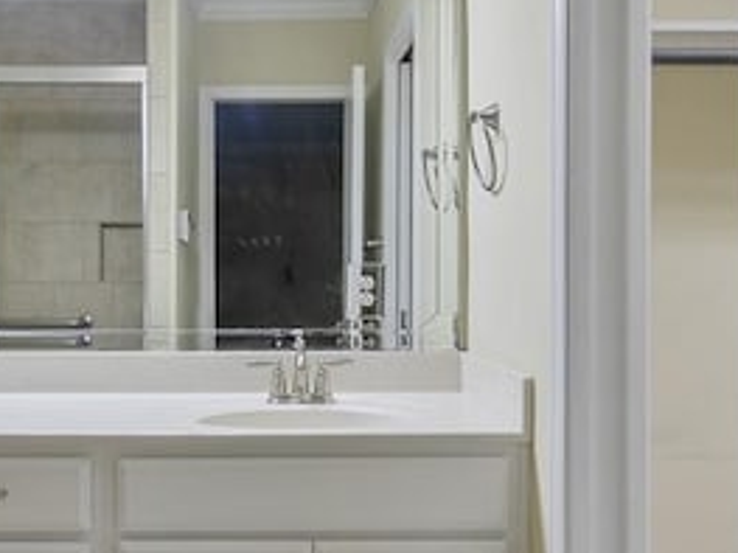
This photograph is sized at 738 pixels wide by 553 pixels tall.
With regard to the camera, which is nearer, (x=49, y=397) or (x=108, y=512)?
(x=108, y=512)

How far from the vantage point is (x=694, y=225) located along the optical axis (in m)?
2.49

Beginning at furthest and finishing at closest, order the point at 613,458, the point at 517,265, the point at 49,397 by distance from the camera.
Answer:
the point at 49,397 → the point at 517,265 → the point at 613,458

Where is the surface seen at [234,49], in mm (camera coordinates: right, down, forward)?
(-327, -545, 2490)

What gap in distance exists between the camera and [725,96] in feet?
8.16

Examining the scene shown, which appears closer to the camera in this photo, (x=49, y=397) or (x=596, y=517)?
(x=596, y=517)

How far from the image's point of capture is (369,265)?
8.19 ft

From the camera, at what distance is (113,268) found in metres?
2.43

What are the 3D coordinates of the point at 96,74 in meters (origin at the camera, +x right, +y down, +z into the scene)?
(-0.65, -0.48, 2.44)

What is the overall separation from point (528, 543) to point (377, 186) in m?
1.00

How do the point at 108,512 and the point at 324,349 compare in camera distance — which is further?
the point at 324,349

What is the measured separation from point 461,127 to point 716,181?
0.62 meters

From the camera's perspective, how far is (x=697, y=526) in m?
2.49

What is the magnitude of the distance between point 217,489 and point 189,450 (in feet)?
0.28

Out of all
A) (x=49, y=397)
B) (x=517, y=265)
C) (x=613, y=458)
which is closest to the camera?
(x=613, y=458)

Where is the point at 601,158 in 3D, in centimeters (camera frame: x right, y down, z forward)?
(34, -17, 155)

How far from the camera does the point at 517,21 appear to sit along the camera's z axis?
1.90m

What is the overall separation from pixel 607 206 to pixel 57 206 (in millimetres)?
1388

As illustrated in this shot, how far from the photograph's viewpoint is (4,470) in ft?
5.79

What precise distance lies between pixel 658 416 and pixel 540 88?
1.09m

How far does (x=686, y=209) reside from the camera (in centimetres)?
249

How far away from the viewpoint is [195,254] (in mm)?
2460

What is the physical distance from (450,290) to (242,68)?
0.73m
